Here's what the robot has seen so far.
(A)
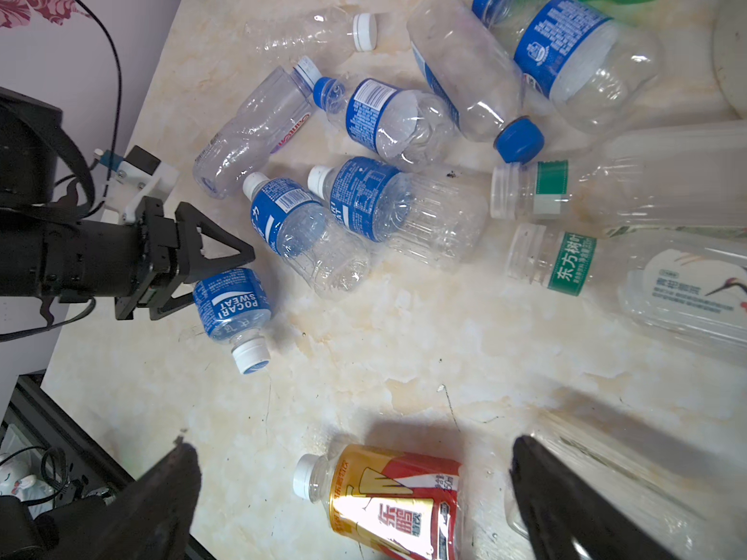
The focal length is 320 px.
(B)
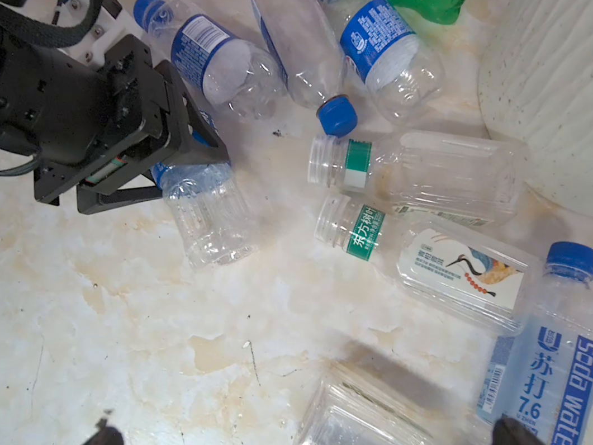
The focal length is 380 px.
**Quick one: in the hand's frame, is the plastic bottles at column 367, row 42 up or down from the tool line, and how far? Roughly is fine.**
A correction of 3 inches up.

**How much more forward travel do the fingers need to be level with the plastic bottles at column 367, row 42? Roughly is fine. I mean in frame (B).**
11 inches along the approach axis.

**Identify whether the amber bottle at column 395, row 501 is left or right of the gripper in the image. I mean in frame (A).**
Looks like right.

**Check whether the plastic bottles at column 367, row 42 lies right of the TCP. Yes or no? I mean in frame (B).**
yes

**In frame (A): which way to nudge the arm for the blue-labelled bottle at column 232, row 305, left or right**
Confirmed: left.

